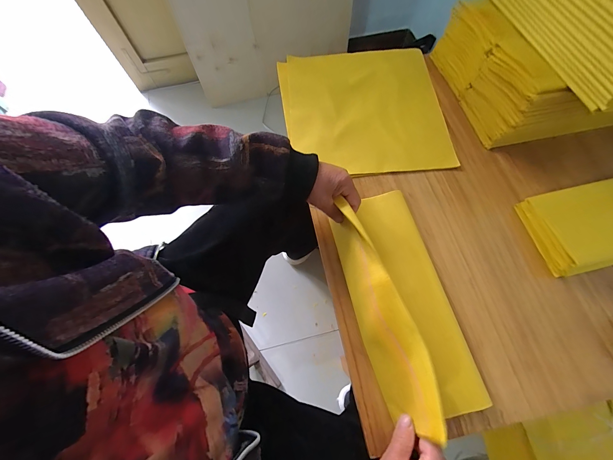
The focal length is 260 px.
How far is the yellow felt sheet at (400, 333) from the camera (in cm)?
35.2
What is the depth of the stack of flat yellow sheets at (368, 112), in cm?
52.3
